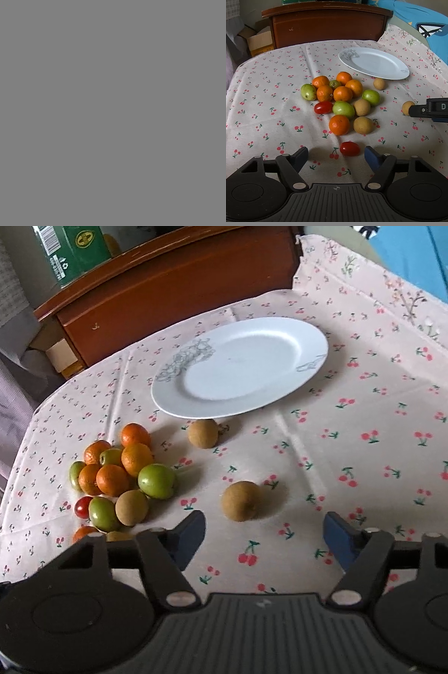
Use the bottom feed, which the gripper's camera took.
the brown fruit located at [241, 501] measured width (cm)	2.6
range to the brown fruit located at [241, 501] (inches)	7.1
